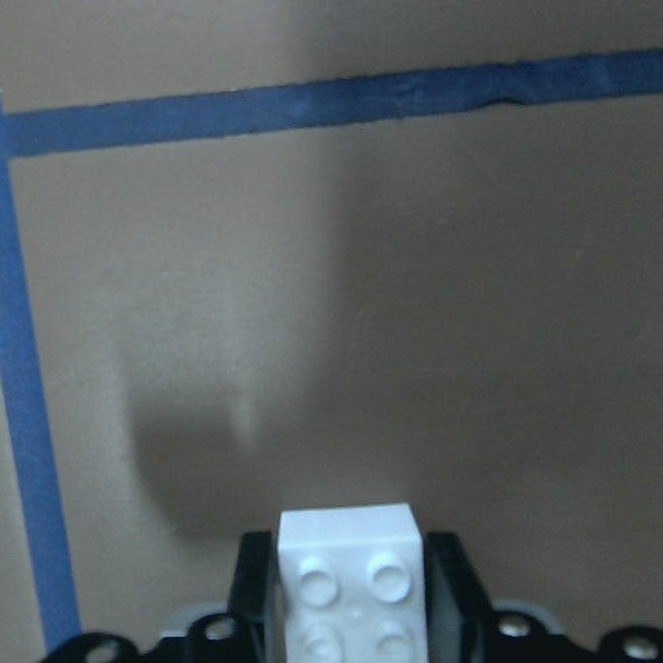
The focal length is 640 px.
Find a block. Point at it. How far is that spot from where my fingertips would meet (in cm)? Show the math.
Where the fingertips would meet: pixel (355, 563), depth ~ 16.0 cm
Block: pixel (350, 562), depth ~ 14.5 cm
Ahead = object depth - fingertip depth = 14.5 - 16.0 = -1.5 cm
Right of the fingertips ~ -0.2 cm
Down from the fingertips ~ -0.6 cm
Total distance = sqrt(ahead**2 + right**2 + down**2) = sqrt((-1.5)**2 + (-0.2)**2 + (-0.6)**2) = 1.6 cm
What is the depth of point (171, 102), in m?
0.151
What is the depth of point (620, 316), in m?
0.157
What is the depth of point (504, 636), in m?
0.109
